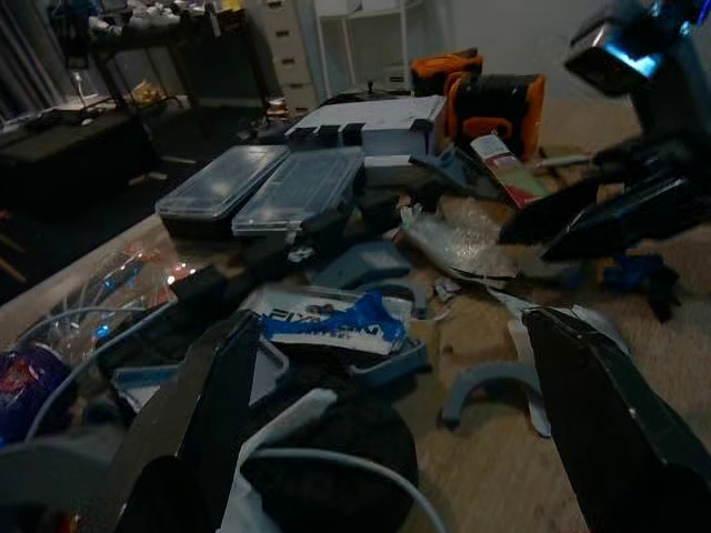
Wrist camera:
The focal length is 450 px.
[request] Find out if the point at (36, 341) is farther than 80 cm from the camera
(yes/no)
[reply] no
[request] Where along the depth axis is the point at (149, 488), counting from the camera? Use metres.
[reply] 0.064 m
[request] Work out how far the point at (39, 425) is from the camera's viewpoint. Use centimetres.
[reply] 26.2 cm
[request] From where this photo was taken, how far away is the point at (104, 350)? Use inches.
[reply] 11.0 in
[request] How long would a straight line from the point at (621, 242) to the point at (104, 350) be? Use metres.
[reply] 0.313 m
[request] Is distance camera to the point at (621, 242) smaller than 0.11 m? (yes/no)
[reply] no
